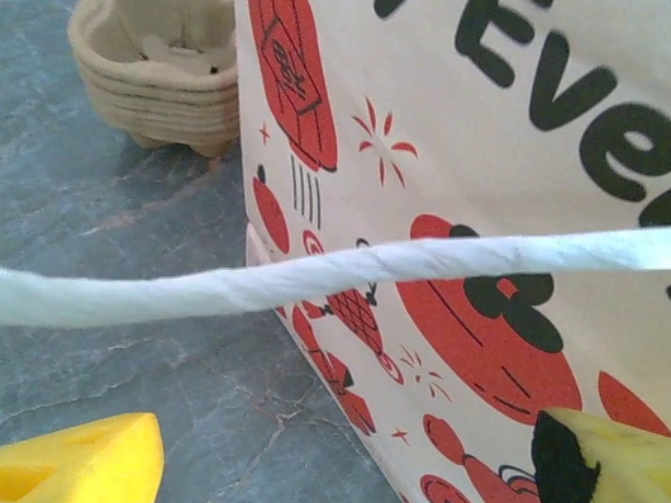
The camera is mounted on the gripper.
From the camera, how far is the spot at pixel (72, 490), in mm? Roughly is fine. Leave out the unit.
67
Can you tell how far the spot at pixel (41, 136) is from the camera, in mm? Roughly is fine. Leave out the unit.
339
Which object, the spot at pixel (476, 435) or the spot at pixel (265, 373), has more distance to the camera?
spot at pixel (265, 373)
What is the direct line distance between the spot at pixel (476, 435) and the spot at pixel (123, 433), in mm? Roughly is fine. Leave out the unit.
109
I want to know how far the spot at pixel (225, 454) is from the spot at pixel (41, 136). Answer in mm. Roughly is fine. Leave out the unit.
247
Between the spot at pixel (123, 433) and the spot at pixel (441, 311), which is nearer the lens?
spot at pixel (123, 433)
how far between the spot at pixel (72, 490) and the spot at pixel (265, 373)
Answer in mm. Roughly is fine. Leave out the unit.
224
